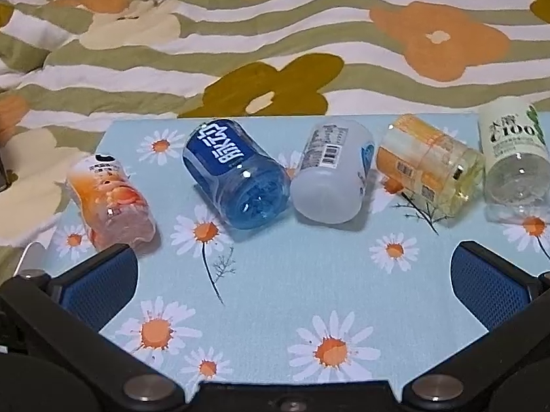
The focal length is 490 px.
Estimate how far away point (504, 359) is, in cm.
6.6
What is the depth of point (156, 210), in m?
0.435
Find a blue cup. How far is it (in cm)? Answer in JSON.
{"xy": [236, 174], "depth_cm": 38.4}
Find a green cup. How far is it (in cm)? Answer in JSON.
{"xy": [514, 164], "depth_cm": 37.5}
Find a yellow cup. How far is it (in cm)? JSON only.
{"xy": [425, 167], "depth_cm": 38.5}
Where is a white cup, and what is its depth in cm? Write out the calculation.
Pixel: (334, 171)
Edge pixels: (320, 223), (343, 122)
Span in pixels = √((343 - 320)² + (223 - 122)²) = 104 px
Physical span ≈ 8.8 cm
Distance = focal length × physical span / span in pixels = 490 × 8.8 / 104 = 41.5 cm
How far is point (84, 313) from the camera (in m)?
0.109
